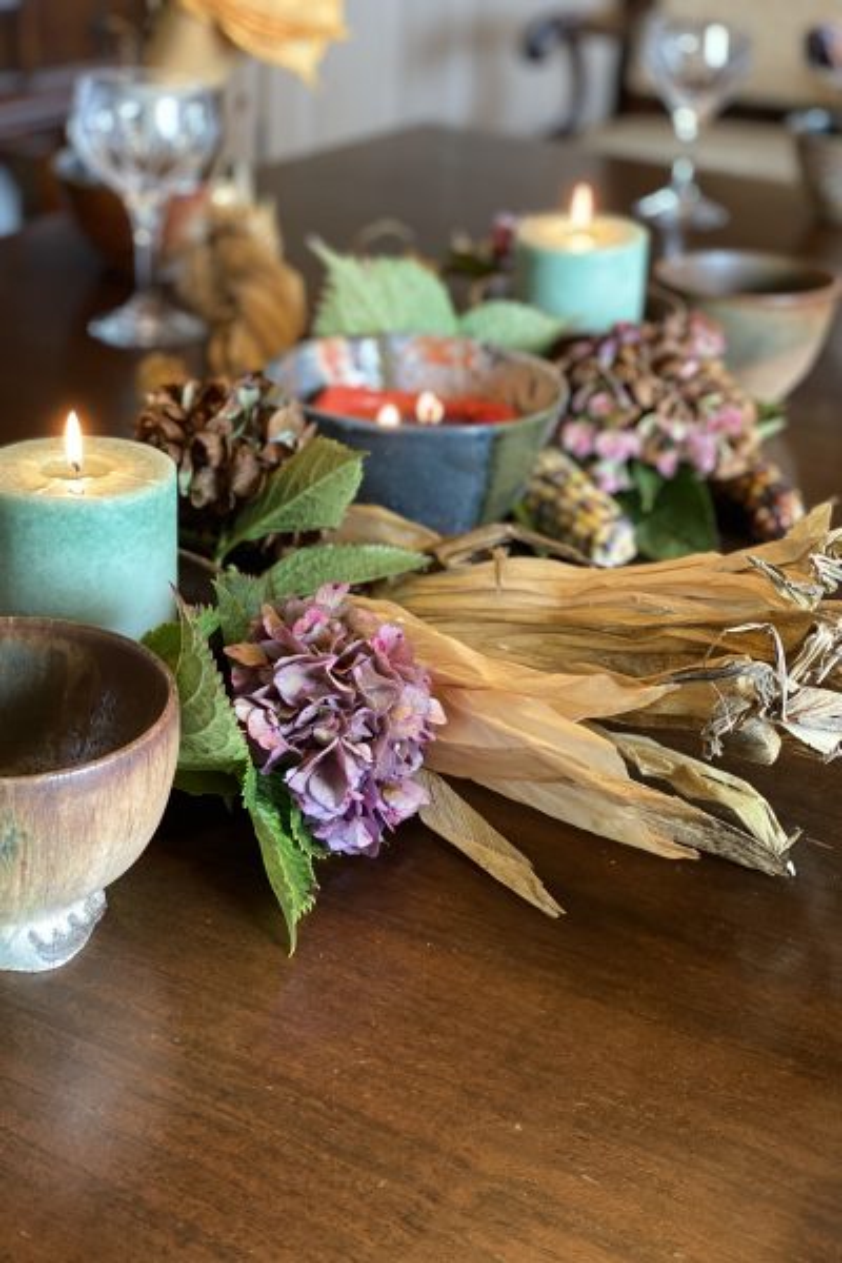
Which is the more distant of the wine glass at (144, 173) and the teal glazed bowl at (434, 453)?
wine glass
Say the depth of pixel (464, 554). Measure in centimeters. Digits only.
110.8
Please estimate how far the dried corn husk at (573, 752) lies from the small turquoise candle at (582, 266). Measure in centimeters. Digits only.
49.1
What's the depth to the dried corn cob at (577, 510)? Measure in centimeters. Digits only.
126.2
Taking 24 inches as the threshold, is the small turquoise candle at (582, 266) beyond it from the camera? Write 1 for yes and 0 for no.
1
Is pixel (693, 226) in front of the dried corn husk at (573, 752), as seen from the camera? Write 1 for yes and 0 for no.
0
